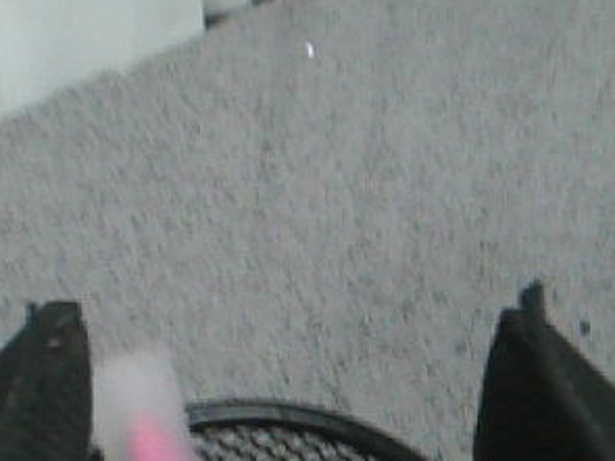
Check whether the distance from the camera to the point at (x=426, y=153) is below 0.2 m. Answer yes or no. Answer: no
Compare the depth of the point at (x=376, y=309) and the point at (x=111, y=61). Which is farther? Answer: The point at (x=111, y=61) sits farther back.
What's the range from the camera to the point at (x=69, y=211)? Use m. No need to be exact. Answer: Around 0.37 m.
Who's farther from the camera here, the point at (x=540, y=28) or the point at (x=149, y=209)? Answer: The point at (x=540, y=28) is the more distant one.
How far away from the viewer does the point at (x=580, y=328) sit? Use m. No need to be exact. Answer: It's 0.36 m away.
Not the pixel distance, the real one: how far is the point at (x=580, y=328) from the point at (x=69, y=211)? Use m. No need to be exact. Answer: Looks like 0.18 m.
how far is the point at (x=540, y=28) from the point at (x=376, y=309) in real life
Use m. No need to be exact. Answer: They're about 0.24 m apart.
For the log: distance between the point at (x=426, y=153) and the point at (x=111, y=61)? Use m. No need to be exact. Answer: I get 0.14 m.
